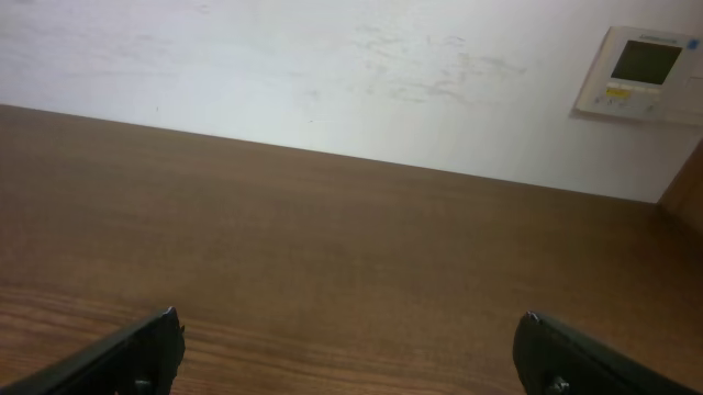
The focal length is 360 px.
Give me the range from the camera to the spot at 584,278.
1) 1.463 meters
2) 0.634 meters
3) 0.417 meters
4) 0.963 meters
3)
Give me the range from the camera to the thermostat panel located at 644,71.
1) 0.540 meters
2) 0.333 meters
1)
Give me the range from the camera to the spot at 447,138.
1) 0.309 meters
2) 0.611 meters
2)
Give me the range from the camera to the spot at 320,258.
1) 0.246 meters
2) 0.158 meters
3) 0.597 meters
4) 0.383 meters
4)
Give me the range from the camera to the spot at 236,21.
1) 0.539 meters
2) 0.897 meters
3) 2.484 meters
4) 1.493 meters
1)
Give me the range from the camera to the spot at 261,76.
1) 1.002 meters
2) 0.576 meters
2)
